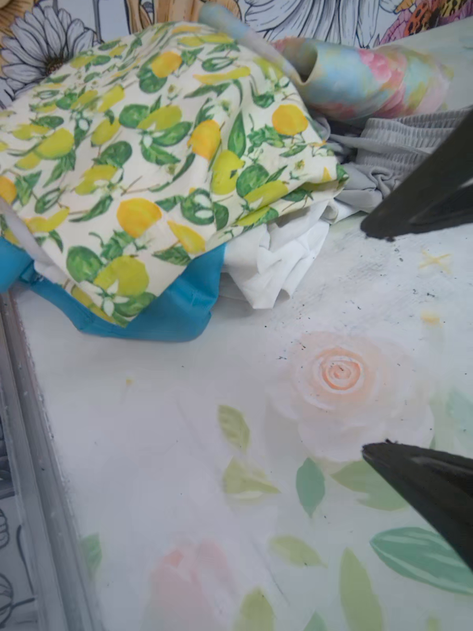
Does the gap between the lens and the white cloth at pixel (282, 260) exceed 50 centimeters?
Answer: no
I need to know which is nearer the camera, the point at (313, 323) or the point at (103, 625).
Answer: The nearer one is the point at (103, 625).
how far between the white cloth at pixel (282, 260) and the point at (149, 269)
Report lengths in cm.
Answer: Just about 9.4 centimeters.
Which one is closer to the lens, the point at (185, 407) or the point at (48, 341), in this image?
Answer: The point at (185, 407).
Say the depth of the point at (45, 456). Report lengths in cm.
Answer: The depth is 16.3 centimeters.
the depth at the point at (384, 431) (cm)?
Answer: About 16.2 centimeters.
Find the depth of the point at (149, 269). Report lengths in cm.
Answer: It's 14.4 centimeters away.
